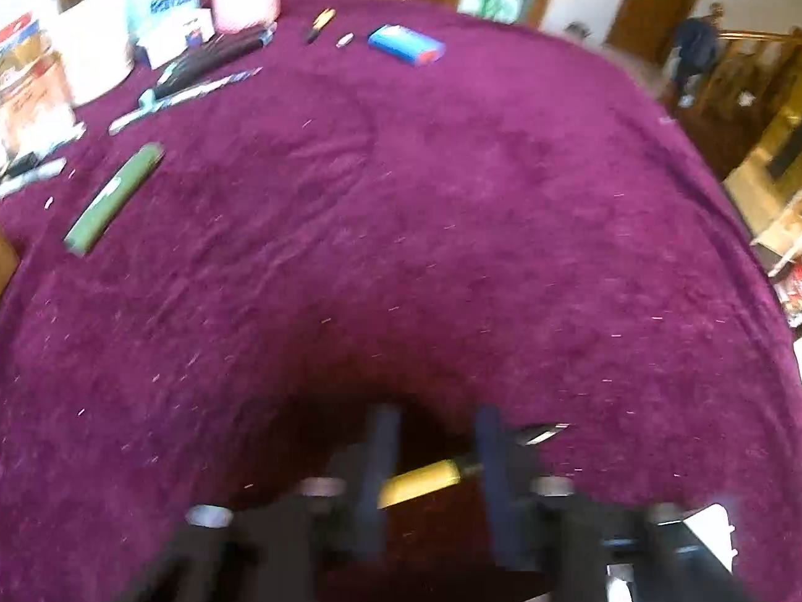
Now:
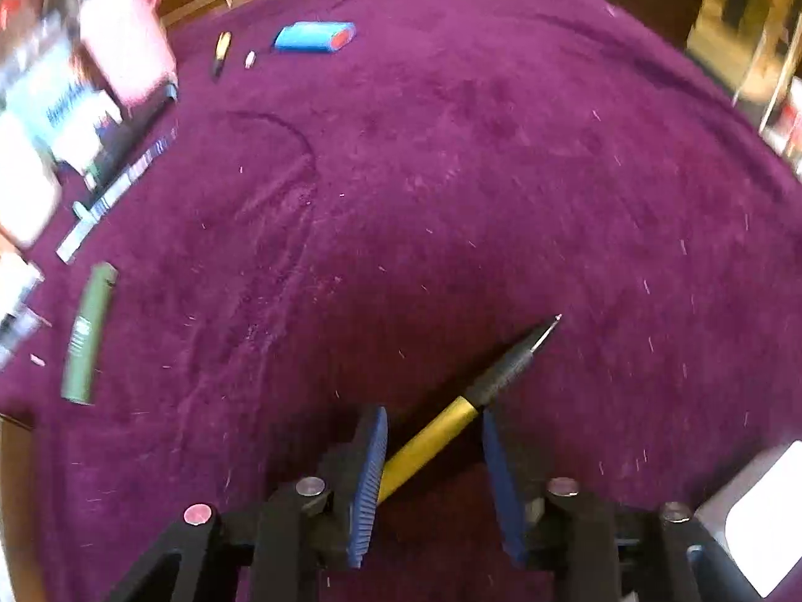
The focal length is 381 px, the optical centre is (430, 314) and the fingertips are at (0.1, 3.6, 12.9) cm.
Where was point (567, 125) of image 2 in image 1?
[591, 195]
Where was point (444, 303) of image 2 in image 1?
[442, 284]
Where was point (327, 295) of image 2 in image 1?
[346, 243]
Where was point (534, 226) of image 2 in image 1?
[537, 258]
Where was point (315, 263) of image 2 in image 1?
[344, 216]
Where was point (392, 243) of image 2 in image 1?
[415, 226]
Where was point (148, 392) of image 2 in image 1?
[148, 262]
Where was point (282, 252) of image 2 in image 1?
[318, 197]
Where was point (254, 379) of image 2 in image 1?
[254, 284]
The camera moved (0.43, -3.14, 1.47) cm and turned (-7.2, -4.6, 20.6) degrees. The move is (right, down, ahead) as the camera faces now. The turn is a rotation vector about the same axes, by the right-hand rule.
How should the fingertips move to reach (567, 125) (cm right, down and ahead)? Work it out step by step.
Match in image 1: (591, 195)
Lens distortion: too large to triangulate
Depth: about 18.5 cm
Right of the camera: about 7.7 cm
Down from the camera: about -10.6 cm
Offset = (right, down, depth) - fingertips = (7.7, -10.6, 18.5) - (0.1, 3.6, 12.9) = (7.6, -14.2, 5.6) cm
Between the fingers? no
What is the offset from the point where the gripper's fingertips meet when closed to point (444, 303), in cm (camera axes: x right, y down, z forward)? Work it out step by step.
Match in image 1: (442, 284)
Lens distortion: small
With the camera's turn undone = (442, 284) rotated by (7.2, 4.6, -20.6) degrees = (452, 228)
Parallax in y = 228 - 303 = -75 px
Pixels from centre = 228 - 314 = -86 px
Depth = (focal length * move down - pixels from centre * move ahead) / parallax = (381 * (-3.14) - (-86) * 1.47) / (-75) = (-1196.34 - (-126.42)) / (-75) = -1069.92 / (-75) = 14.3 cm
Right of the camera = (x - centre x) * depth / focal length = (444 - 430) * 14.3 / 381 = 0.5 cm
Down from the camera = (y - centre y) * depth / focal length = (303 - 314) * 14.3 / 381 = -0.4 cm
Offset = (right, down, depth) - fingertips = (0.5, -0.4, 14.3) - (0.1, 3.6, 12.9) = (0.4, -4.0, 1.4) cm
Between the fingers? no
